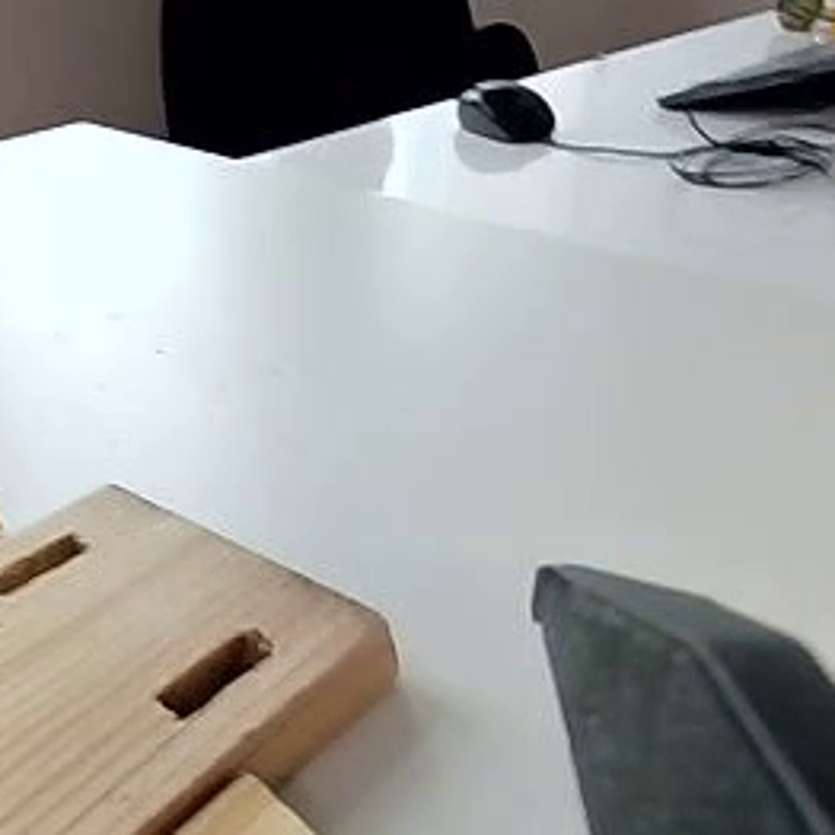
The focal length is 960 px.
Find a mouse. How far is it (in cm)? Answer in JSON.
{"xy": [511, 116], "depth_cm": 81.1}
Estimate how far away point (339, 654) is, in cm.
27.4
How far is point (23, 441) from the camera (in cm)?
44.2
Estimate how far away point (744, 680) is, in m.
0.071
